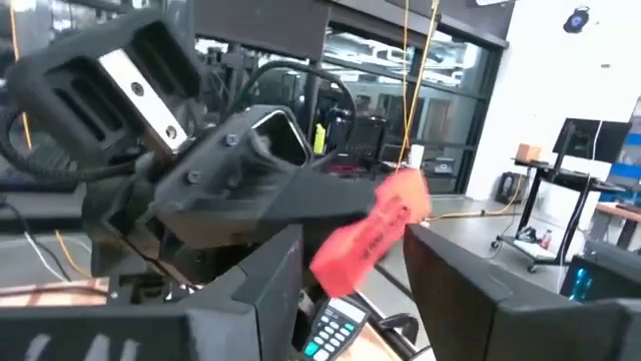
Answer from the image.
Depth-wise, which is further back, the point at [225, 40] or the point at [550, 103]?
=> the point at [550, 103]
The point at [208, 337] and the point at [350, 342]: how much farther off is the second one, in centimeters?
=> It's 49 cm deeper.
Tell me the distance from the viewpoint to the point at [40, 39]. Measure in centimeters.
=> Estimated at 268 cm.
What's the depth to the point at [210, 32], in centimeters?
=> It's about 306 cm away.
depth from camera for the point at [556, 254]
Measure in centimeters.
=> The camera is 315 cm from the point at [556, 254].
